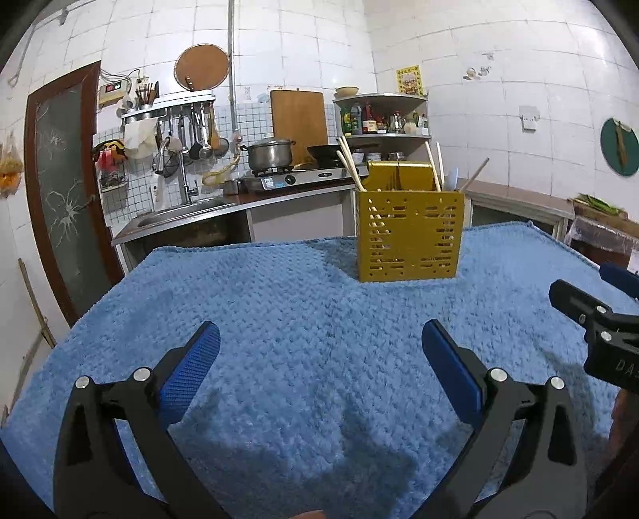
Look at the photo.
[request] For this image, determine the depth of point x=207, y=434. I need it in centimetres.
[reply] 14.0 centimetres.
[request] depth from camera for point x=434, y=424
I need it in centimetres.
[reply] 13.7 centimetres.
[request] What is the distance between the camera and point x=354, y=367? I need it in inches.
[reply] 8.1 inches.
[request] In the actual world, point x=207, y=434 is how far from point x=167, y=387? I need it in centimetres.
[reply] 13.1 centimetres.
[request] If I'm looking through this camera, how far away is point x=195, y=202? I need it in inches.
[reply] 49.3 inches.
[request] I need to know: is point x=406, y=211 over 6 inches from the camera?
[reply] Yep.
